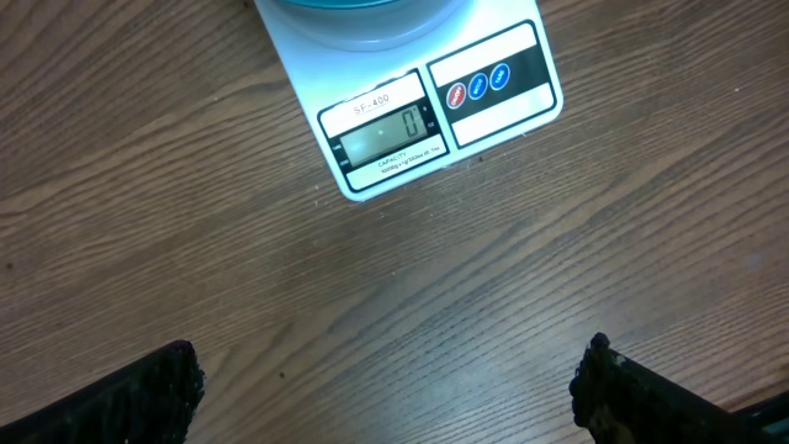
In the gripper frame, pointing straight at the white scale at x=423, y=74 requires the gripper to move up.
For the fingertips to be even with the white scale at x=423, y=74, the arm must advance 7.3 in.
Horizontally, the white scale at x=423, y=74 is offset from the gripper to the right.
